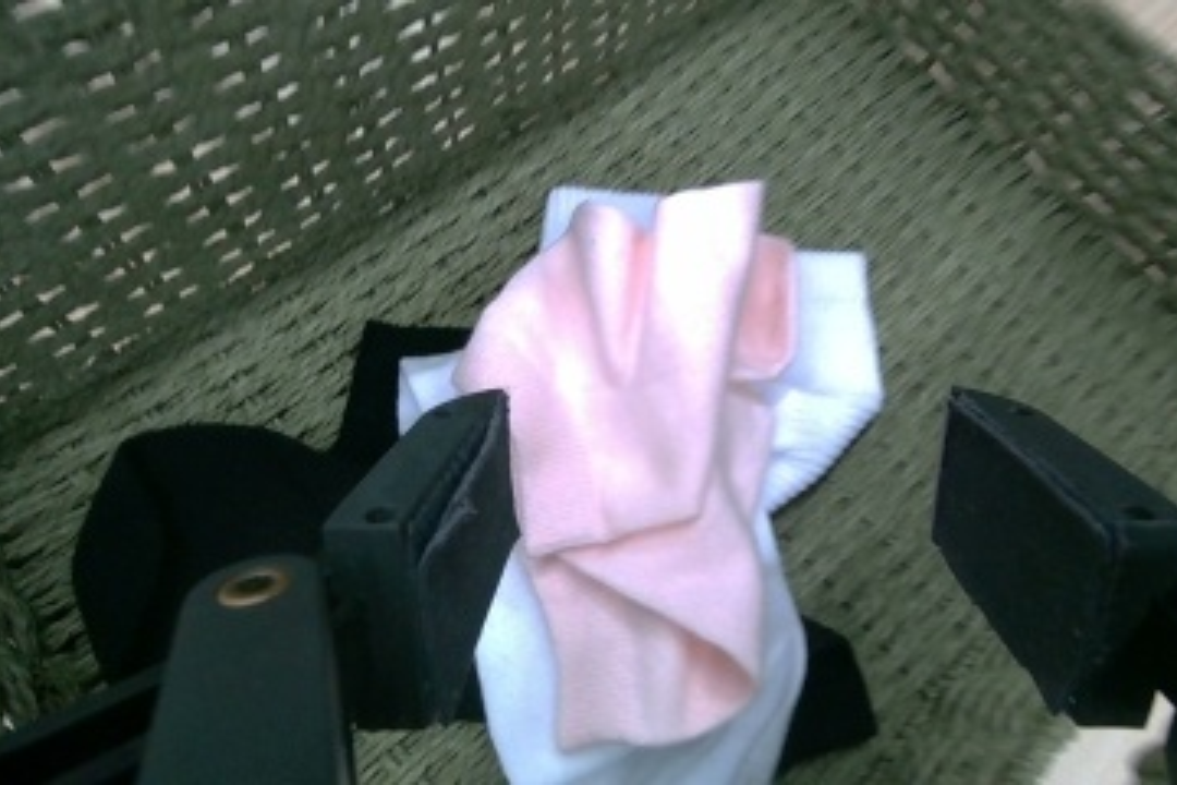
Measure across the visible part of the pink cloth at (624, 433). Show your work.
Physical size: about 12.7 cm
Opposite edges: (624, 220), (624, 740)
Apparent size = 740 - 220 = 520 px
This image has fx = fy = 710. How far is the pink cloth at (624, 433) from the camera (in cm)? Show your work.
Depth = focal length * physical size / apparent size = 710 * 12.7 / 520 = 17.3 cm
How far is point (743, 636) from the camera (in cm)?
15.9
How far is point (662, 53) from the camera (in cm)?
29.3
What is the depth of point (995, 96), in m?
0.288
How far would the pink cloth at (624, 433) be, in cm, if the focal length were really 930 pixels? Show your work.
Depth = focal length * physical size / apparent size = 930 * 12.7 / 520 = 22.7 cm
